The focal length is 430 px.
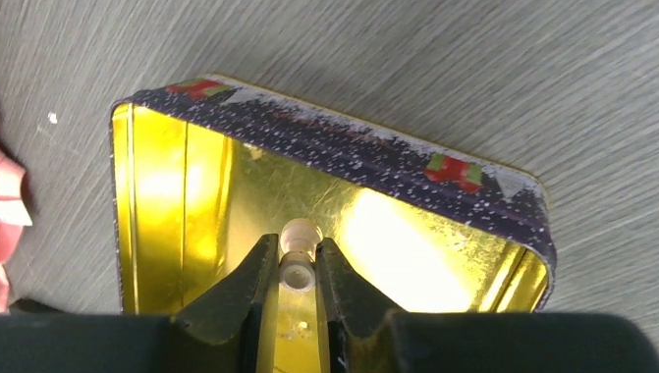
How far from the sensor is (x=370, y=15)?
0.543 ft

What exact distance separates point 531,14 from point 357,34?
0.201 feet

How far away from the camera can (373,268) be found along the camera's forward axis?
20.9 cm

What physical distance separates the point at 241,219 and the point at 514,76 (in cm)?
14.8

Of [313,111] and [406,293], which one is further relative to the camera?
[406,293]

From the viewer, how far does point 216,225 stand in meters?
0.237

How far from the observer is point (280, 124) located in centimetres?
16.0

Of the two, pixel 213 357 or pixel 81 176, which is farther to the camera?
pixel 81 176

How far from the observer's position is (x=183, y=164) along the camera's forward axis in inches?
7.91

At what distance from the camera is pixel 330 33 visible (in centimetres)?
17.4

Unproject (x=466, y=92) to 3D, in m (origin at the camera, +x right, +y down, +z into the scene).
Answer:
(0.051, -0.035, 0.163)

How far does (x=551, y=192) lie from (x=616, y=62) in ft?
0.161

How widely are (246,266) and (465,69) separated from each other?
0.109 m

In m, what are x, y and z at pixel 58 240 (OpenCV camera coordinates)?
(-0.212, 0.043, 0.317)

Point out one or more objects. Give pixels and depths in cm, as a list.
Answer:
- gold tin (188, 197): 21.3 cm

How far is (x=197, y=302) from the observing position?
0.278 feet

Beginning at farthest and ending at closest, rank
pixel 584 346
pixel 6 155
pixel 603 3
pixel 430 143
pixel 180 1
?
pixel 6 155 → pixel 180 1 → pixel 430 143 → pixel 603 3 → pixel 584 346

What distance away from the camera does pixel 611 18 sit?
0.138 meters
